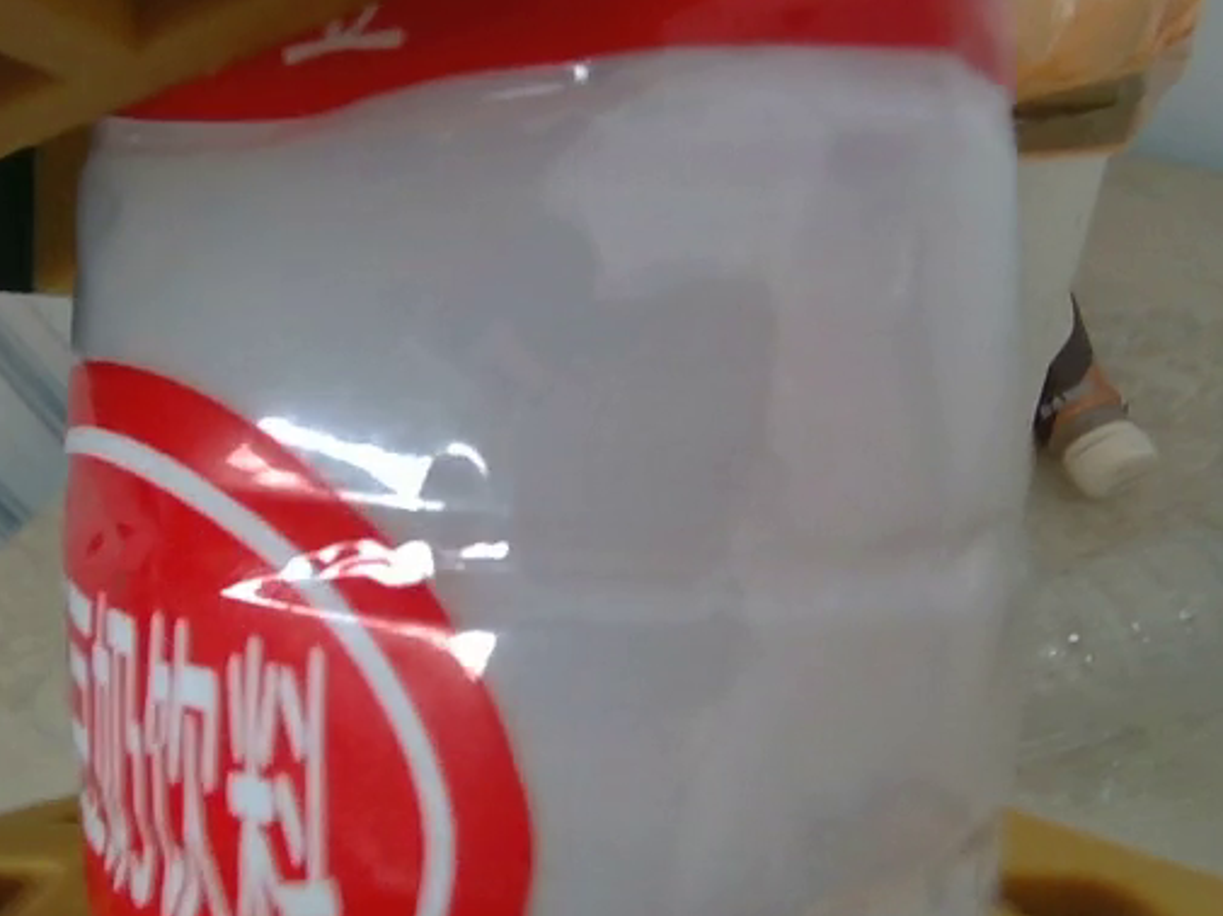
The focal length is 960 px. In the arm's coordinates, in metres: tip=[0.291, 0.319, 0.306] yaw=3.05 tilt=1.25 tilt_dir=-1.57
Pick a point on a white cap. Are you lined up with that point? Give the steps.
White cap: pixel (1112, 461)
Spot straight below the gripper: (514, 811)
Offset right in the image ≈ 0.189 m
Offset up in the image ≈ 0.239 m
Image right, in the arm's axes = (cos(yaw), sin(yaw)) = (cos(3.05), sin(3.05)) = (-0.996, 0.091)
Image up, in the arm's axes = (-sin(yaw), cos(yaw)) = (-0.091, -0.996)
Move = offset right × image right + offset up × image up = 0.189 × (-0.996, 0.091) + 0.239 × (-0.091, -0.996) = (-0.210, -0.221) m
New position = tip + move = (0.291, 0.319) + (-0.210, -0.221) = (0.081, 0.098) m
Length of the move = √((-0.210)² + (-0.221)²) = 0.305 m
Lined up (within 0.02 m)? 0.305 ≥ 0.02, so no
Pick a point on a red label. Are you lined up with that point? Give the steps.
Red label: pixel (296, 786)
Spot straight below the gripper: (514, 811)
Offset right in the image ≈ 0.000 m
Offset up in the image ≈ -0.017 m (measured parallel to the ground, though from here the point appears above the landing spot)
Image right, in the arm's axes = (cos(yaw), sin(yaw)) = (cos(3.05), sin(3.05)) = (-0.996, 0.091)
Image up, in the arm's axes = (-sin(yaw), cos(yaw)) = (-0.091, -0.996)
Move = offset right × image right + offset up × image up = 0.000 × (-0.996, 0.091) + (-0.017) × (-0.091, -0.996) = (0.002, 0.017) m
New position = tip + move = (0.291, 0.319) + (0.002, 0.017) = (0.293, 0.336) m
Length of the move = √(0.002² + 0.017²) = 0.017 m
Lined up (within 0.02 m)? 0.017 < 0.02, so yes
